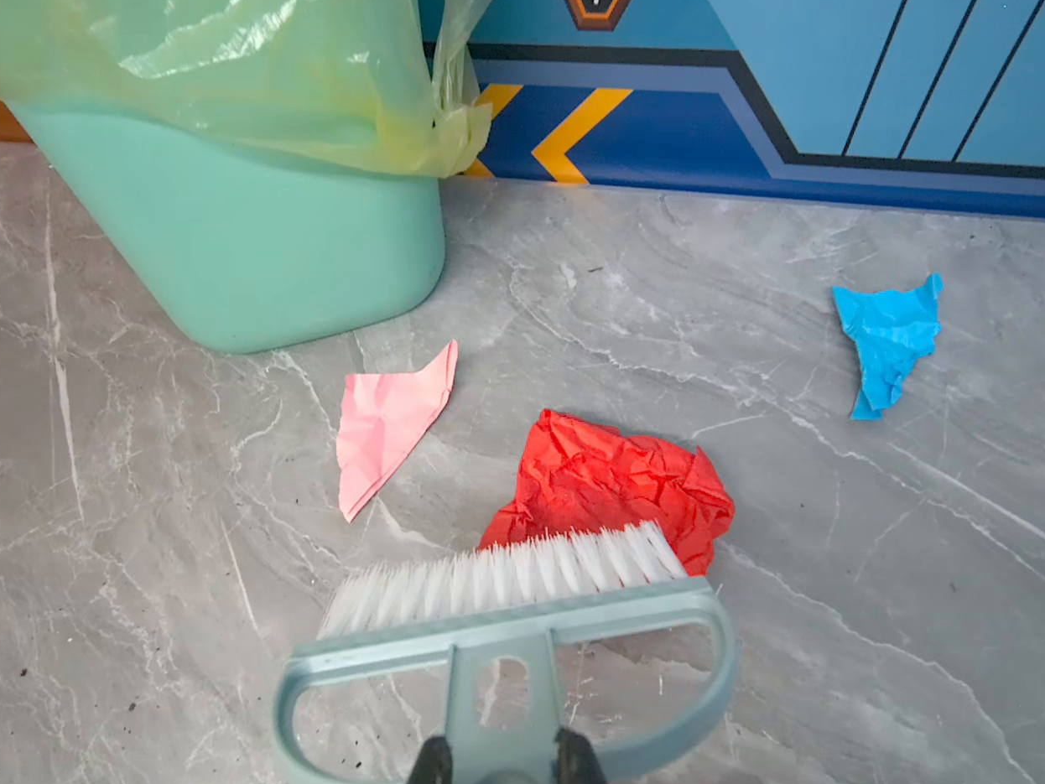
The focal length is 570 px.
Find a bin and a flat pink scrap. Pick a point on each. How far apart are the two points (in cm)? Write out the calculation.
Bin: pixel (258, 251), depth ~ 30.3 cm
Flat pink scrap: pixel (391, 426), depth ~ 32.2 cm
Offset across the image ~ 11.0 cm
Depth offset = 32.2 - 30.3 = 1.9 cm
Distance = sqrt(offset across the image**2 + depth offset**2) = sqrt(11.0**2 + 1.9**2) = 11.2 cm
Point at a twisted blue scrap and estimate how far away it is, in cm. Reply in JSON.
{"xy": [887, 340], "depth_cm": 32.9}
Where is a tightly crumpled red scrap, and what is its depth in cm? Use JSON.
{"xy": [609, 478], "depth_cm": 26.9}
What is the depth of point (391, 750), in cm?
23.2
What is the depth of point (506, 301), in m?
0.376
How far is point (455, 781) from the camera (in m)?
0.079
